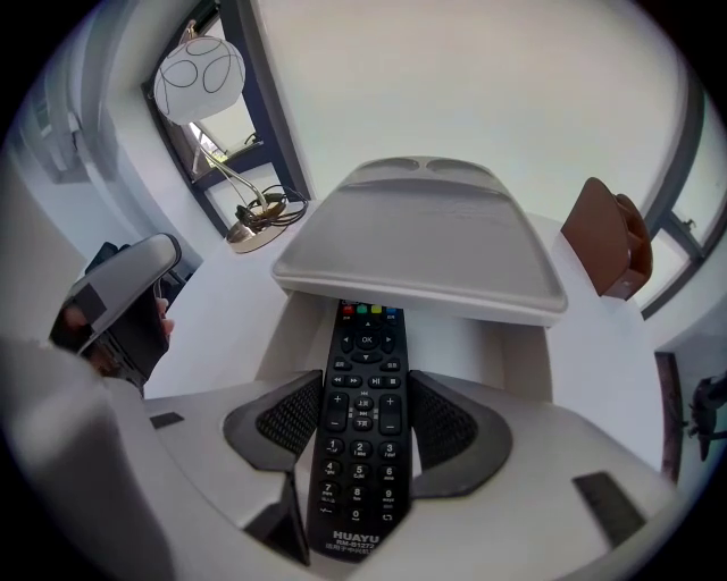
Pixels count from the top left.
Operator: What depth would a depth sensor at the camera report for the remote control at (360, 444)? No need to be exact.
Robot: 0.08 m
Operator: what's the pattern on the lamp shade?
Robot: dark looping oval outlines on white
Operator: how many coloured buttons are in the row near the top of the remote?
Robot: There are four coloured buttons in that row.
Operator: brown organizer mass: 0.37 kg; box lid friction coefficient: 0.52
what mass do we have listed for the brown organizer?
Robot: 0.37 kg
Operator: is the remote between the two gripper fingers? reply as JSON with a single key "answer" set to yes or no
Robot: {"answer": "yes"}
